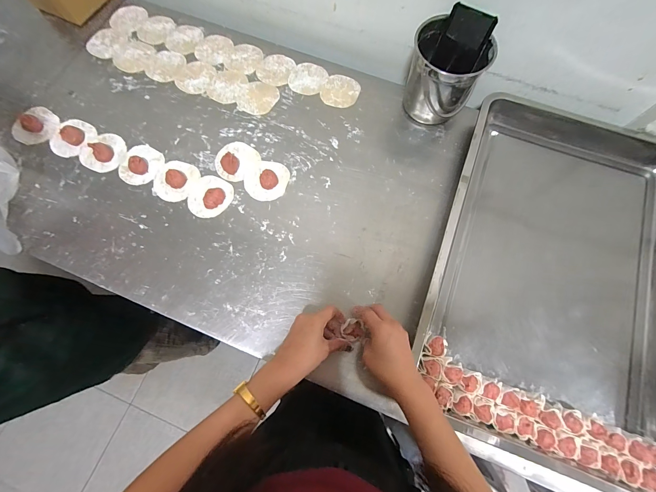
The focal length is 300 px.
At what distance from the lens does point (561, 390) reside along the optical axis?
0.465 m

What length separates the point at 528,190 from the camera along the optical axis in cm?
58.0

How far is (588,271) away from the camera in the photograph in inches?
20.69

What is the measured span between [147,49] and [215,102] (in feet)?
0.679

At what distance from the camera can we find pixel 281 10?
62.0 cm

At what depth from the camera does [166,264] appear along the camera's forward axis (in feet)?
1.687

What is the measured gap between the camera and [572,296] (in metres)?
0.514

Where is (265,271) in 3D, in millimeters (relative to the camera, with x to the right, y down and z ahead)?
(-109, 44, 517)

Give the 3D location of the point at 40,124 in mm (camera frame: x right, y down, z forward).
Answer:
(-559, -237, 580)

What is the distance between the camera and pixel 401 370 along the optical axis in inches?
14.52

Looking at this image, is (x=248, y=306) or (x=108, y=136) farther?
(x=108, y=136)

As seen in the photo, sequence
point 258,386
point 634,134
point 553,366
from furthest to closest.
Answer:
point 634,134 → point 553,366 → point 258,386

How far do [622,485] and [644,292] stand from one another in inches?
11.66

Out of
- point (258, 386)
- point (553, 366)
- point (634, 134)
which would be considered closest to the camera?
point (258, 386)

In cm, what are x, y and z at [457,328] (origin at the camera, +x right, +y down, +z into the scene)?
(21.3, 13.5, 49.1)

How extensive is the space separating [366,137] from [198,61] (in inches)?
15.79

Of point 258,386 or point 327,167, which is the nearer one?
point 258,386

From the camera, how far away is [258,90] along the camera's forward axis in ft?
2.036

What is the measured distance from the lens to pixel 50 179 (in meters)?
0.552

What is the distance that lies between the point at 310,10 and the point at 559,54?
1.529 ft

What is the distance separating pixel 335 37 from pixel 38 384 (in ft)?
2.806

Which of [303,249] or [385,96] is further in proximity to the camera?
[385,96]

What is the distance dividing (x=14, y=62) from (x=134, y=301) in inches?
23.63
